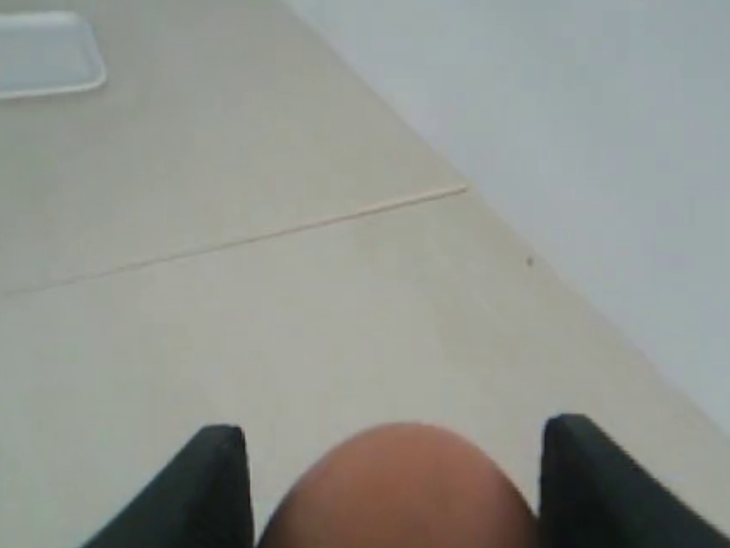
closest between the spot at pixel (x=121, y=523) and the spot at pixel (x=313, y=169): The spot at pixel (x=121, y=523)
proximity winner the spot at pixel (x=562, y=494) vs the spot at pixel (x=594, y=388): The spot at pixel (x=562, y=494)
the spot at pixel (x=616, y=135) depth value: 60.2 centimetres
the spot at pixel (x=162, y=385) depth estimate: 57.3 centimetres
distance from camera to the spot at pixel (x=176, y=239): 67.9 centimetres
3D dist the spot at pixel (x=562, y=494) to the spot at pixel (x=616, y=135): 53.5 centimetres
